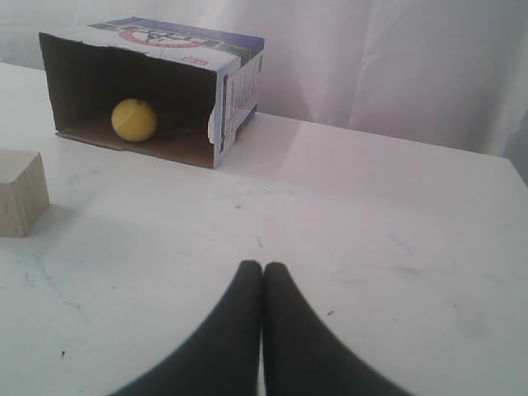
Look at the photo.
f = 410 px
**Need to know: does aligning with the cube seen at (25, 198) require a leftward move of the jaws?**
yes

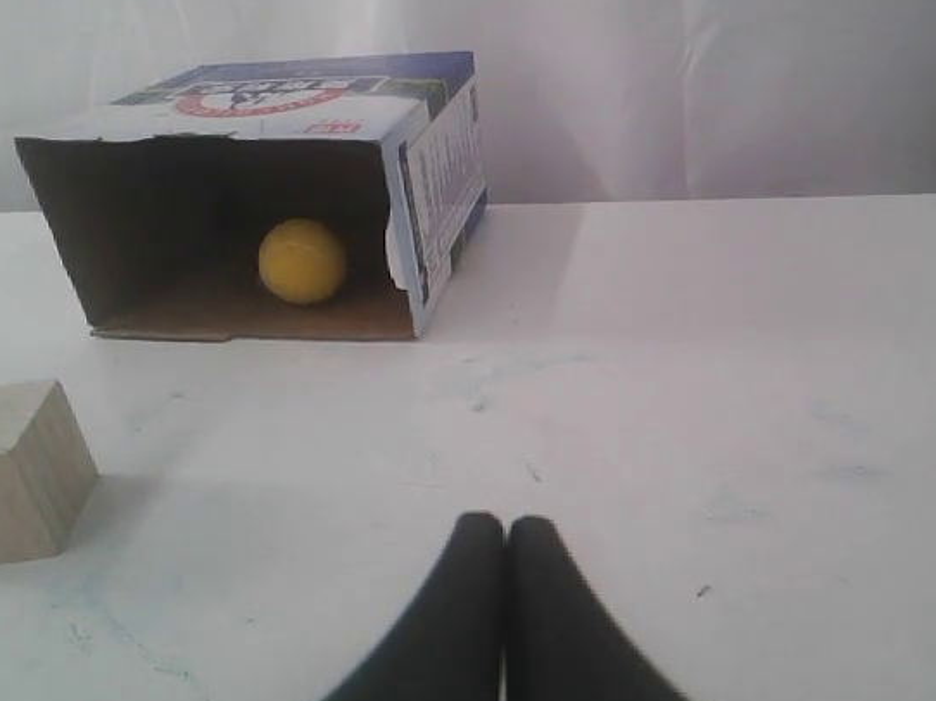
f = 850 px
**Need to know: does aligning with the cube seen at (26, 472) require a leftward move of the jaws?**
yes

